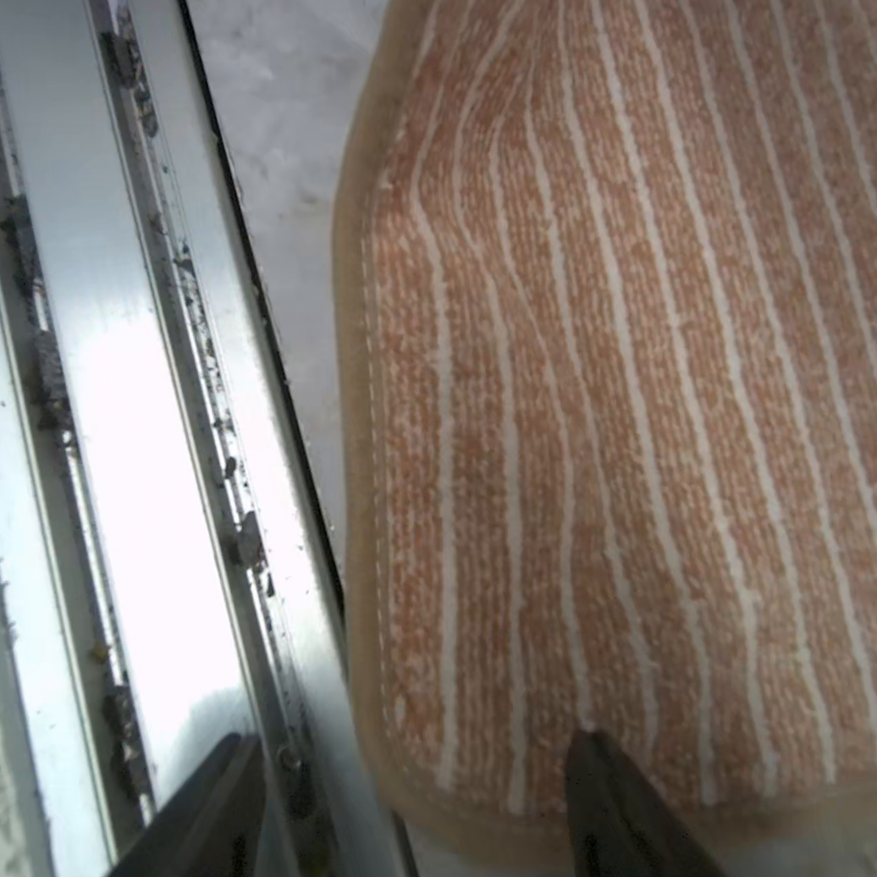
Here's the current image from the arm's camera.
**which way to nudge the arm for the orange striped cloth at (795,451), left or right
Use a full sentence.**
To reach the orange striped cloth at (795,451), the hand has to go right.

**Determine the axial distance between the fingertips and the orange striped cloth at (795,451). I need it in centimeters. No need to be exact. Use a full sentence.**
Only counting the approach direction, the orange striped cloth at (795,451) is forward of the fingertip plane by 5 cm.

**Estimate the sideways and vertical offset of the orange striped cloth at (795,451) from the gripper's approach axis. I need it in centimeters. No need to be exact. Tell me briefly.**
Shift 8 cm right and 3 cm up.

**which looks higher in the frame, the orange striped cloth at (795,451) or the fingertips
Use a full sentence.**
In the frame, the orange striped cloth at (795,451) appears higher than the fingertips.

